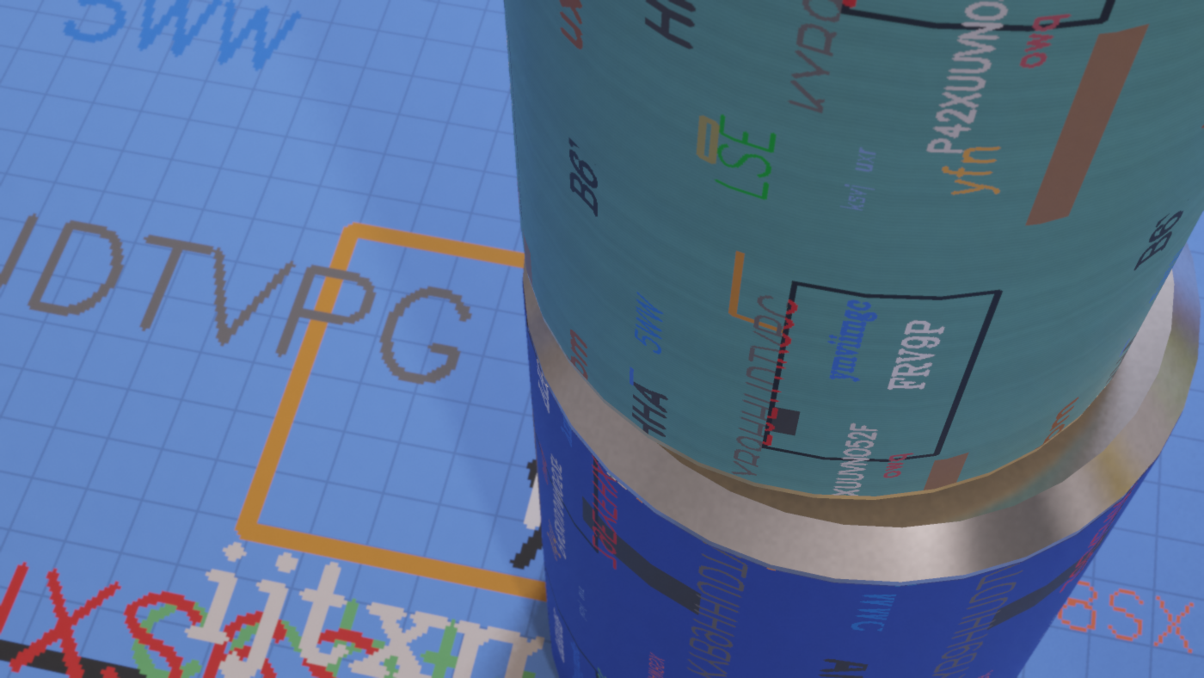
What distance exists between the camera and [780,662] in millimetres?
184

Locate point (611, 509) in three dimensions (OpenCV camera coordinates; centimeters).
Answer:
(0.1, 1.8, 17.5)

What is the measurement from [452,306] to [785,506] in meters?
0.151

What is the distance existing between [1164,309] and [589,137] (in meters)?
0.076

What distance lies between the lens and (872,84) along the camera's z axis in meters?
0.106

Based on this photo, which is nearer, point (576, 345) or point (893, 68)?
point (893, 68)

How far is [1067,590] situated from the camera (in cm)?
19.2

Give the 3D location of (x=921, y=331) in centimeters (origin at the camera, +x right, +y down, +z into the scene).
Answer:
(2.5, -0.1, 13.1)

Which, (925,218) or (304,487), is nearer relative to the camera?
(925,218)

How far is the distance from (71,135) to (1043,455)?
0.224 metres

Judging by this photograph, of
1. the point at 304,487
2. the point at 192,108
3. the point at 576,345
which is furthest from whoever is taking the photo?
the point at 192,108

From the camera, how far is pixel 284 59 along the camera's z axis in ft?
1.095

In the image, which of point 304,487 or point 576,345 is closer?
point 576,345

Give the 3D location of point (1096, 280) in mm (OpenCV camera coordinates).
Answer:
(39, -5, 131)

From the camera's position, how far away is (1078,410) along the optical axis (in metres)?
0.159

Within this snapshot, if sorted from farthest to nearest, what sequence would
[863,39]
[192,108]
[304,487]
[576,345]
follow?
1. [192,108]
2. [304,487]
3. [576,345]
4. [863,39]

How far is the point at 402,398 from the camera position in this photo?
29.3 centimetres

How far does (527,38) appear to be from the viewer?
0.428 ft

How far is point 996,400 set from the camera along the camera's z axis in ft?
0.472

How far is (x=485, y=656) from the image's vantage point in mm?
269

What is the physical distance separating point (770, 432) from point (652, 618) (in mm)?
50

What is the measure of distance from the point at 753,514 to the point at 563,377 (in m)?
0.025

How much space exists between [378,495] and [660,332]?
15.0 cm
